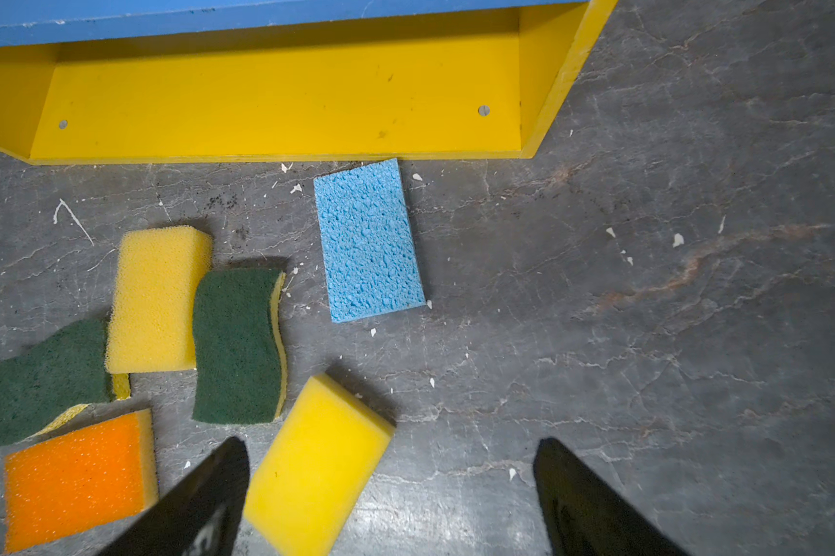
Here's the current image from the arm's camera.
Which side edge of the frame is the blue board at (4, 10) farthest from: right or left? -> Right
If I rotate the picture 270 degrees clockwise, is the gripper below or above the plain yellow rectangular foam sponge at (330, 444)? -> Above
